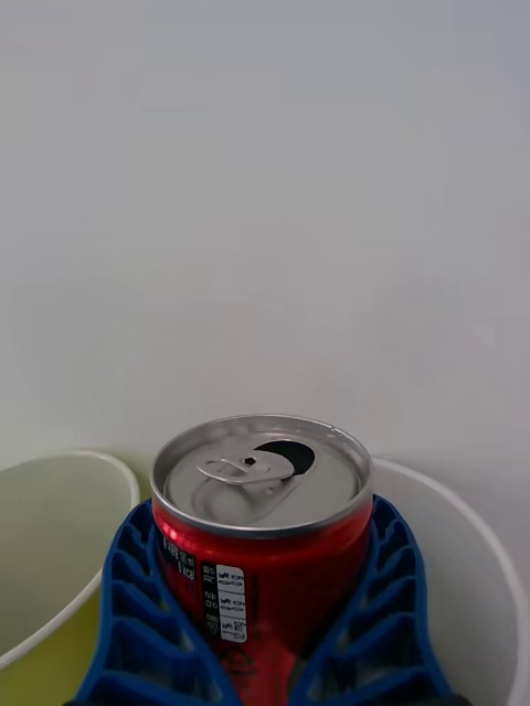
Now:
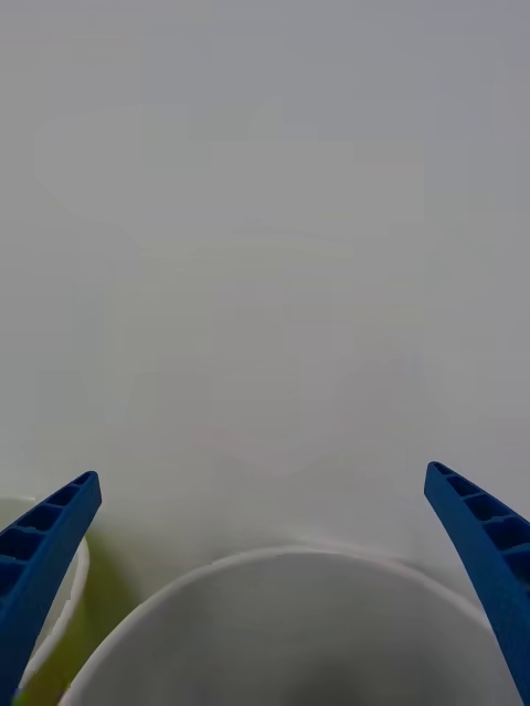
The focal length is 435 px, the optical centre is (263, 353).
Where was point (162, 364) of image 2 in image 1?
[170, 334]
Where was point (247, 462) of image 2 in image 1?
[249, 400]
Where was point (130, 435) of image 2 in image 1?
[155, 393]
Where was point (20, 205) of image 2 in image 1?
[33, 223]
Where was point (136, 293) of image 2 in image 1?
[139, 281]
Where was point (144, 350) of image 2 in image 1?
[153, 325]
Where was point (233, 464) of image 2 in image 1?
[238, 404]
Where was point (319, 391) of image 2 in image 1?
[294, 337]
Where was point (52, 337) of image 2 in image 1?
[79, 325]
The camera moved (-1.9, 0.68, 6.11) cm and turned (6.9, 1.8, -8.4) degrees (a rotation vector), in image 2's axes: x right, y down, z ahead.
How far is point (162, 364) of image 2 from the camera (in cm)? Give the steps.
Same point in image 1: (170, 334)
Lens distortion: small
Without the rotation = (170, 334) rotated by (-6.9, -1.8, 8.4) degrees = (156, 372)
Shift in y = 372 - 364 = 8 px, too small to triangulate
Estimated depth ≈ 24.7 cm
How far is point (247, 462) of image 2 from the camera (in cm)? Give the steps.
Same point in image 1: (249, 400)
Lens distortion: small
Without the rotation = (249, 400) rotated by (-6.9, -1.8, 8.4) degrees = (224, 450)
Shift in x = 224 - 247 = -23 px
Pixels from centre = 224 - 263 = -39 px
Depth = (focal length · move right - pixels from centre · move ahead) / shift = (435 · (-1.9) - (-39) · 6.11) / (-23) = (-826.5 - (-238.29)) / (-23) = -588.21 / (-23) = 25.6 cm
